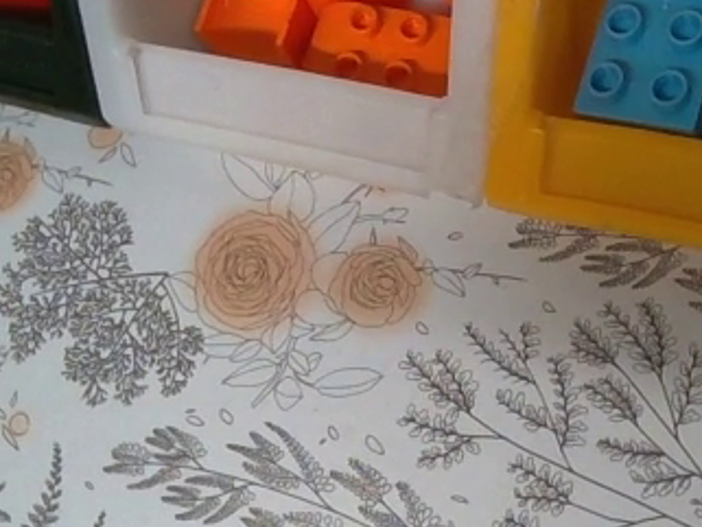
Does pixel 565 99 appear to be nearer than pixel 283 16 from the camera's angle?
Yes

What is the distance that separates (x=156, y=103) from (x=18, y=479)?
0.127 meters

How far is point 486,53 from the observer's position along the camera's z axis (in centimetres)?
20.3

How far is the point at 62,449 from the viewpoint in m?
0.276

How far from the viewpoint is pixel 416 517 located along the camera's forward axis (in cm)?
23.8

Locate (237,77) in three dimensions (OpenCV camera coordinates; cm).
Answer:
(-3.1, -5.2, 24.4)

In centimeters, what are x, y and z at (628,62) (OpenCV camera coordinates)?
(7.0, -5.1, 21.2)

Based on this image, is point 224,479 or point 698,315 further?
point 224,479

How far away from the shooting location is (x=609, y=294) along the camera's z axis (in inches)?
9.46

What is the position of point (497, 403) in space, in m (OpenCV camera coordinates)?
(0.042, 0.040, 0.240)

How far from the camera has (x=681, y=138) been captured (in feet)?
0.661

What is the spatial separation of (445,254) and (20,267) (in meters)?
0.147

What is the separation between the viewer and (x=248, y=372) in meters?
0.265

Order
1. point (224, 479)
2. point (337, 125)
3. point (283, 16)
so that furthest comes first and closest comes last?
point (283, 16), point (224, 479), point (337, 125)

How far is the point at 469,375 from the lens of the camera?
24.5cm

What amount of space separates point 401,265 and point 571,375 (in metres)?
0.061

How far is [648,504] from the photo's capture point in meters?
0.221

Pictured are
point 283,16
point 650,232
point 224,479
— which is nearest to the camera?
point 650,232

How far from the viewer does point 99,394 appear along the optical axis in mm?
278

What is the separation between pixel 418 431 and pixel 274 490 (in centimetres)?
4.7

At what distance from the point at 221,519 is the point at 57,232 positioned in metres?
0.115

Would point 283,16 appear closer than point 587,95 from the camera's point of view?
No

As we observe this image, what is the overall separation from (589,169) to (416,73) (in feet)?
0.220
